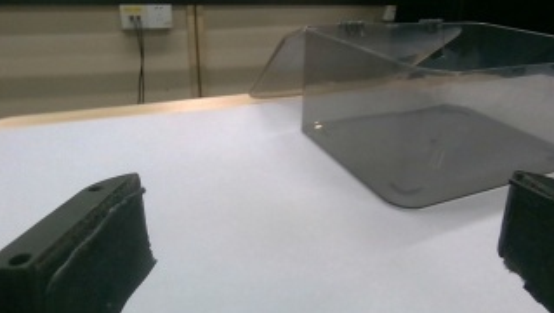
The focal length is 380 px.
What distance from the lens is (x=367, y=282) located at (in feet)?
0.66

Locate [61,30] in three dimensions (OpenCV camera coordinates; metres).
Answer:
(-0.697, -0.408, 1.237)

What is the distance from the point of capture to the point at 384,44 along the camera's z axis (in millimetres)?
390

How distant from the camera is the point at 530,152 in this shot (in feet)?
0.94

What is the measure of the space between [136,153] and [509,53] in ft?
1.27

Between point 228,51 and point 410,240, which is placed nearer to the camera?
point 410,240

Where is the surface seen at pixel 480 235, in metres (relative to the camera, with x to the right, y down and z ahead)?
(0.132, 0.051, 0.239)

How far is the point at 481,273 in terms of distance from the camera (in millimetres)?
209

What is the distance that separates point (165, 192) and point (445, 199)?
201mm

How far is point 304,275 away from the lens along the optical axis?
205 mm

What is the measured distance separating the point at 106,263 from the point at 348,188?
22.8 cm

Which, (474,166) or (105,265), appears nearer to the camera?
(105,265)

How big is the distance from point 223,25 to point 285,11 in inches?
10.72

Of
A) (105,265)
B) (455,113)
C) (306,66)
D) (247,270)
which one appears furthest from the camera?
(306,66)

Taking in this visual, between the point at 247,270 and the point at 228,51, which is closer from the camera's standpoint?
the point at 247,270

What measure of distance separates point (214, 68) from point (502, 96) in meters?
1.40

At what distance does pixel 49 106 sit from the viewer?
1.32m

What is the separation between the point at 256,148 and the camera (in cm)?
33.9

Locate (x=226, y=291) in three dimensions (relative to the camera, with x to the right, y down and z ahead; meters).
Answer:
(-0.026, 0.070, 0.194)

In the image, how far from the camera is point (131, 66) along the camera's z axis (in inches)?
53.95

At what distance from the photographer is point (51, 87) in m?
1.30

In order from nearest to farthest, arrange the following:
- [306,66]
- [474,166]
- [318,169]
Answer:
[474,166] → [318,169] → [306,66]

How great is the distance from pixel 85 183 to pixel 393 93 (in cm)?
22.8
